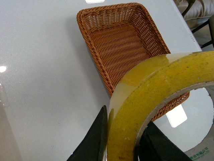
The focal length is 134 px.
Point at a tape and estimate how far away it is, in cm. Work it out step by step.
Pixel: (157, 87)
Endpoints: (107, 137), (199, 51)
Size in the image = sqrt((199 - 107)^2 + (137 - 51)^2) = 126 px
Physical size: about 6.2 cm
Distance = focal length * physical size / size in the image = 134 * 6.2 / 126 = 6.6 cm
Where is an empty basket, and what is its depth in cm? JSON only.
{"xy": [117, 44], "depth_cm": 42.4}
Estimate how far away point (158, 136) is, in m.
0.068
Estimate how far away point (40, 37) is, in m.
0.371
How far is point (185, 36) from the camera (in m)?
0.567
